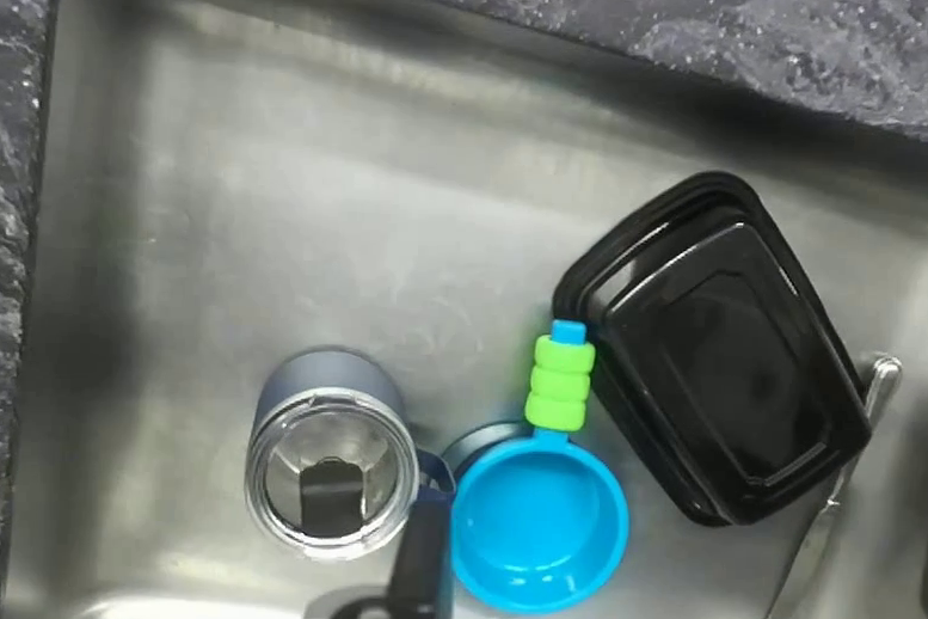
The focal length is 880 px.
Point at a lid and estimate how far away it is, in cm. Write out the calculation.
Pixel: (333, 471)
Edge pixels: (249, 472), (419, 472)
Span in the image = 419 - 249 = 170 px
True span: about 8.5 cm
Distance from the camera = focal length * true span / span in the image = 880 * 8.5 / 170 = 44.0 cm
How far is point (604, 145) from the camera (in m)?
0.52
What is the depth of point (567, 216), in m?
0.53
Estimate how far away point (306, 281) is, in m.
0.52
